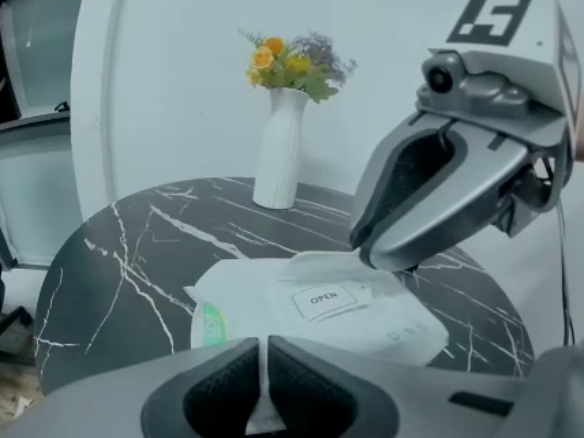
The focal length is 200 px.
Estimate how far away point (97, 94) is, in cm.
42.1
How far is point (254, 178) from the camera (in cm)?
69.6
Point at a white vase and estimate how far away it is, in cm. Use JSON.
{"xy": [276, 180], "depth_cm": 40.7}
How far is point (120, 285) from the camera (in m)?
0.179
